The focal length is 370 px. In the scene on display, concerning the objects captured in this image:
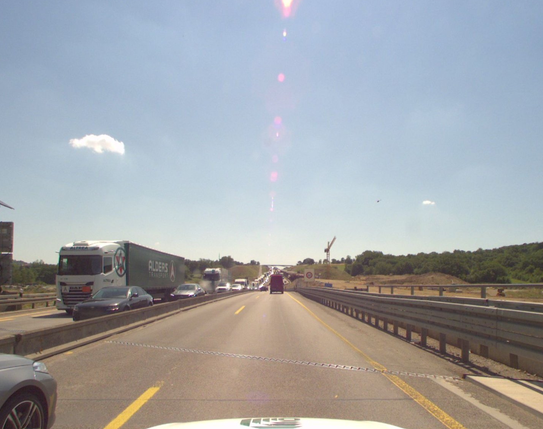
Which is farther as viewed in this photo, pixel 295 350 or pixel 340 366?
pixel 295 350

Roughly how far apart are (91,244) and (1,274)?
620 cm

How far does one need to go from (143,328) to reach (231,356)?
6.02 meters

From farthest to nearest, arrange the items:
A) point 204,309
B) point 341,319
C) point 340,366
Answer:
point 204,309 > point 341,319 > point 340,366

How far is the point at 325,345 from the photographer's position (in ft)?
27.8

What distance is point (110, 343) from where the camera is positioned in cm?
865

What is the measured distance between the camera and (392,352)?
24.8 feet

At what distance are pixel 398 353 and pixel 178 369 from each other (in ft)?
14.9

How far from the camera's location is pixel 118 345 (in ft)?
27.6

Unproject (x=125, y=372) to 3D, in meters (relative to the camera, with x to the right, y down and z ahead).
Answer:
(-2.47, 2.61, 5.81)

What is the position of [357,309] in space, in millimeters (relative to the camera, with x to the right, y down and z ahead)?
(3768, 4124, 15800)

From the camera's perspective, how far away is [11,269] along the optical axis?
1971 cm

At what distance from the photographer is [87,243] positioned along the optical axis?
1860 centimetres

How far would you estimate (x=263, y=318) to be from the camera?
14871 mm

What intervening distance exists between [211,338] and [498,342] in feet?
22.0

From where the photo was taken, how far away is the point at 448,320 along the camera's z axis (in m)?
7.09

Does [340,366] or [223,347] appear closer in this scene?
[340,366]

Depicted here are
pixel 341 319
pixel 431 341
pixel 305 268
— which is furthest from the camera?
pixel 305 268

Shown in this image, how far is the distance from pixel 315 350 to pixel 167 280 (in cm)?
2261

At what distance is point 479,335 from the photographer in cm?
607

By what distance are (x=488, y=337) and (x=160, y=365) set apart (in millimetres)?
5636

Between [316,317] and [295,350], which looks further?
[316,317]

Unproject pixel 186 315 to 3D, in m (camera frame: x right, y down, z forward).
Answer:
(-3.87, 4.49, 16.00)
